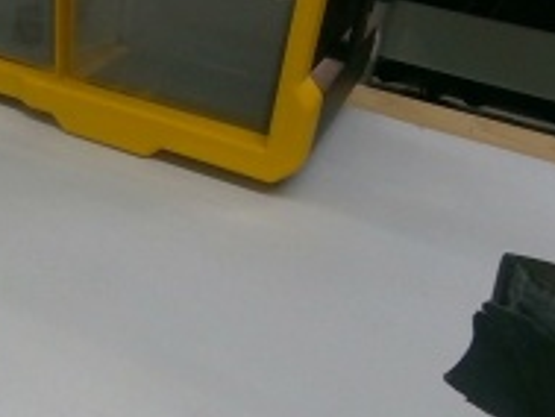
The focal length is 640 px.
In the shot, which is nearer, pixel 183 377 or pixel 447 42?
pixel 183 377

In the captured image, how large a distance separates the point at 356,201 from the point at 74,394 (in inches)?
6.99

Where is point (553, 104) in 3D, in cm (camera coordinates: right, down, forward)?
(64.3, -24.4, 168.2)

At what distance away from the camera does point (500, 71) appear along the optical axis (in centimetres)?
169.4

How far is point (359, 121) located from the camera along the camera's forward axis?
1.324 ft

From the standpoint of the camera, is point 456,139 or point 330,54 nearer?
point 330,54

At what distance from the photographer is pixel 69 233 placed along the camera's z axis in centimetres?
25.8

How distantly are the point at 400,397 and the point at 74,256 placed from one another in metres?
0.131

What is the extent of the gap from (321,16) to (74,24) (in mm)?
125

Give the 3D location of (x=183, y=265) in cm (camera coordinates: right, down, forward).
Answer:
(-3.8, 2.3, 25.4)

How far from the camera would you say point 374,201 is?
12.82 inches

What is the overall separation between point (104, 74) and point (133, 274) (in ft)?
0.414

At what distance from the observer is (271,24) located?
28.2 centimetres

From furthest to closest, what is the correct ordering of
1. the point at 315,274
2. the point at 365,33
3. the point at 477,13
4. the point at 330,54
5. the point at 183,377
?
1. the point at 477,13
2. the point at 365,33
3. the point at 330,54
4. the point at 315,274
5. the point at 183,377

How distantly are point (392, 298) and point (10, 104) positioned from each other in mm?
231

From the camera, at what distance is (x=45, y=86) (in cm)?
32.0

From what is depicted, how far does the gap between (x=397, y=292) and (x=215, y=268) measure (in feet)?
0.241

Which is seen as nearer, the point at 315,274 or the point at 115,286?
the point at 115,286

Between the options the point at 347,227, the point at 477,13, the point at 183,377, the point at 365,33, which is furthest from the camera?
the point at 477,13

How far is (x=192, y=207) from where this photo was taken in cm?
29.1

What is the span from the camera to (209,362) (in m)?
0.213

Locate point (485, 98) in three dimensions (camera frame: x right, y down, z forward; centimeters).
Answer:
(50.7, -27.1, 173.5)

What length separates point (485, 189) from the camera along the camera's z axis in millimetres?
355
